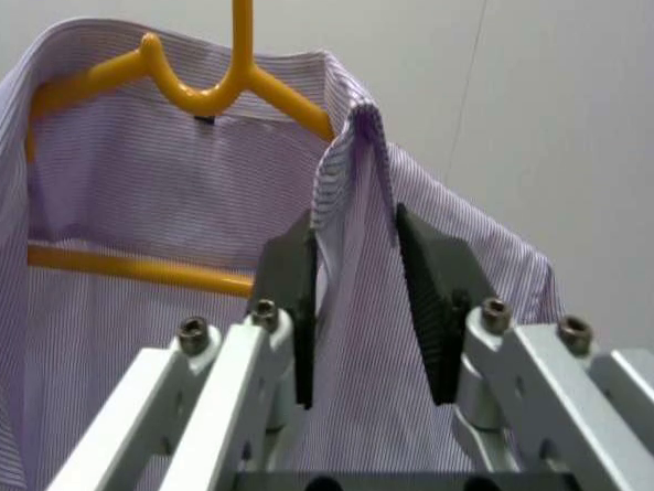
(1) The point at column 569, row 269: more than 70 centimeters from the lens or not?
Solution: no
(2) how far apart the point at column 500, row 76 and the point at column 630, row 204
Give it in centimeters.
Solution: 25.6
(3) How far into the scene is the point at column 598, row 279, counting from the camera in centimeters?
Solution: 53.6
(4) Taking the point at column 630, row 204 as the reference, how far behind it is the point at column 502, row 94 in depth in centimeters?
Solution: 10.0
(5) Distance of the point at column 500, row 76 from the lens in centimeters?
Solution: 64.4
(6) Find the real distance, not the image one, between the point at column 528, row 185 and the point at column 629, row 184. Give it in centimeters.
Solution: 13.5
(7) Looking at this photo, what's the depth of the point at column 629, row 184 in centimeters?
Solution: 54.1
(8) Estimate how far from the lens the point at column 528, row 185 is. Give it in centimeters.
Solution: 59.6
